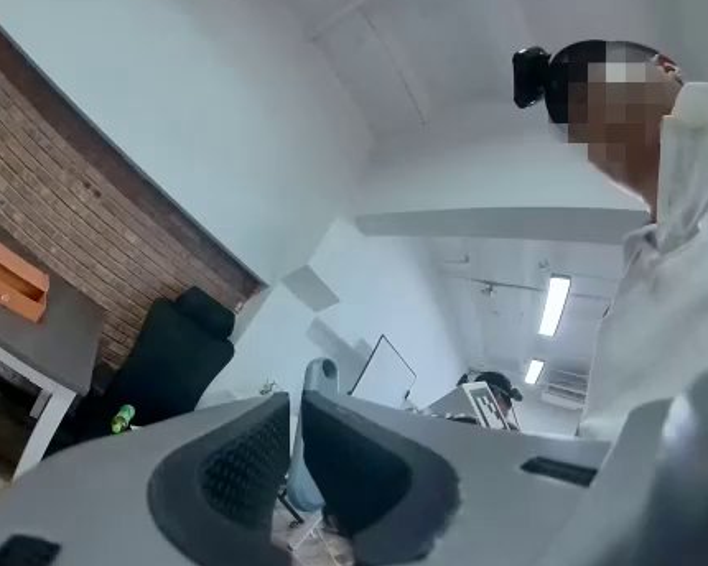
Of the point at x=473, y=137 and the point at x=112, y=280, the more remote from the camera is the point at x=473, y=137.
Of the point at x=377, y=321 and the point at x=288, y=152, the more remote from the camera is the point at x=377, y=321.
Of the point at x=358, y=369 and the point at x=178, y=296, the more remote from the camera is the point at x=358, y=369.
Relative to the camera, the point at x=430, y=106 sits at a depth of 1.7 m.
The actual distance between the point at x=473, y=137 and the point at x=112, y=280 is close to 2.3 m.
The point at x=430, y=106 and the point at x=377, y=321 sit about 1.9 m from each other.
